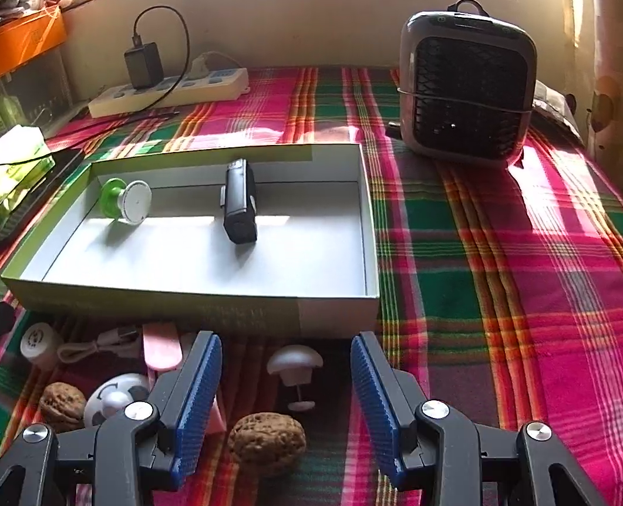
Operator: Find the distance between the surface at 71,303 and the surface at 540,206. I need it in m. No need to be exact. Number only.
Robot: 0.35
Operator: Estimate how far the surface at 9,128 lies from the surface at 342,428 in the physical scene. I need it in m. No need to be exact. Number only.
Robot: 0.63
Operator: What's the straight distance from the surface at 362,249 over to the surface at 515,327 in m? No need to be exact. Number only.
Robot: 0.11
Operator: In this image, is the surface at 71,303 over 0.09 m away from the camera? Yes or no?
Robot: yes
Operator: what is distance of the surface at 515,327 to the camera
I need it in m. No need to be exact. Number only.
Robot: 0.18
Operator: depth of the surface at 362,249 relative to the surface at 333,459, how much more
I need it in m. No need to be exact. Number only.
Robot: 0.09
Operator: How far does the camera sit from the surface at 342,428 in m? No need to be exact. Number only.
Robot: 0.15
